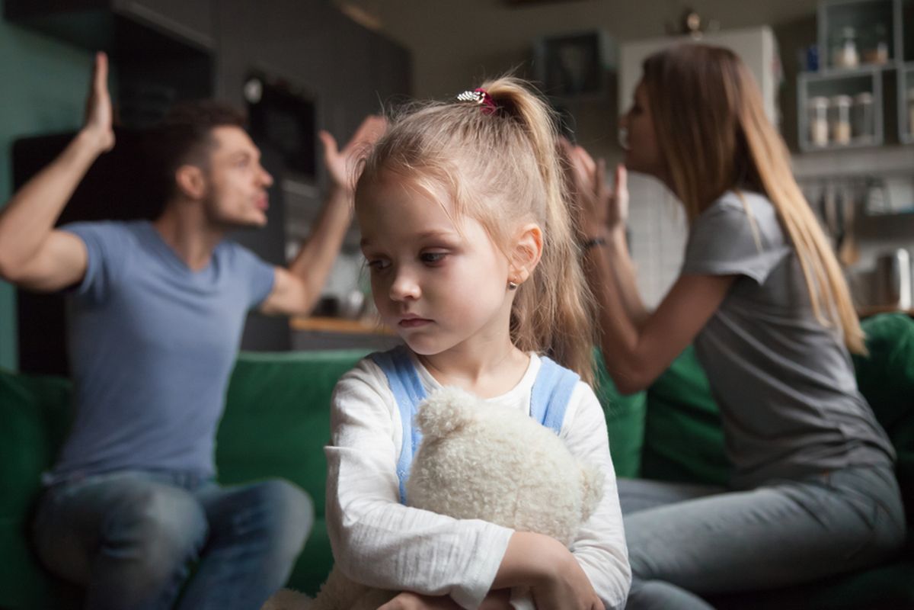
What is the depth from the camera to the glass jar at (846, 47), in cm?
454.7
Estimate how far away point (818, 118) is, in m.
4.566
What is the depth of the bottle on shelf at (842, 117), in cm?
453.5
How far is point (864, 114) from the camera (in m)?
4.488
